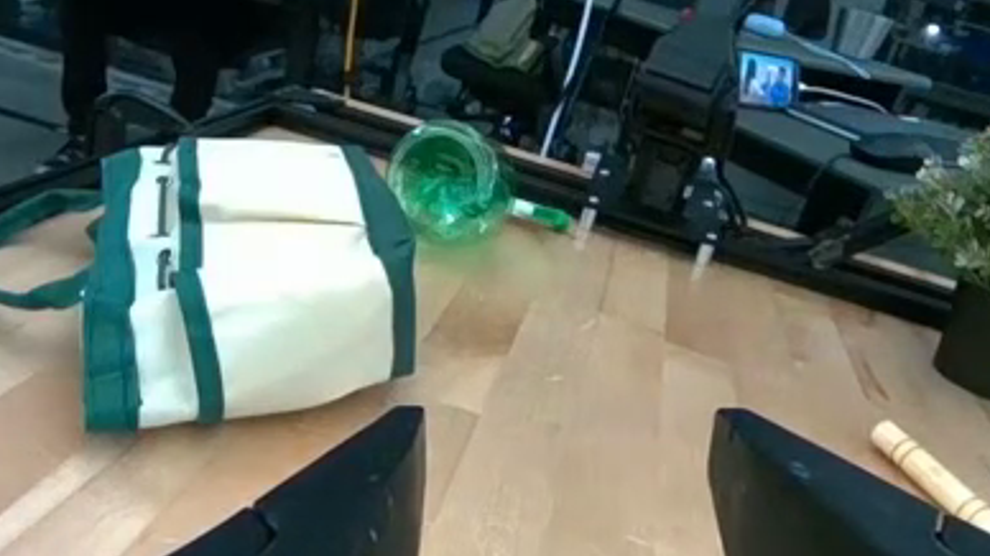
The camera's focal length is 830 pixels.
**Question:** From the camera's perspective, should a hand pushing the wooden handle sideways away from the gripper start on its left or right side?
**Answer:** Left

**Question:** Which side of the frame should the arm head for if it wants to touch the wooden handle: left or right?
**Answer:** Right

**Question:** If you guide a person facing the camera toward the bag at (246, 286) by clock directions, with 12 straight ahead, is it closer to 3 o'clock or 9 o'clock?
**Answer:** 3 o'clock

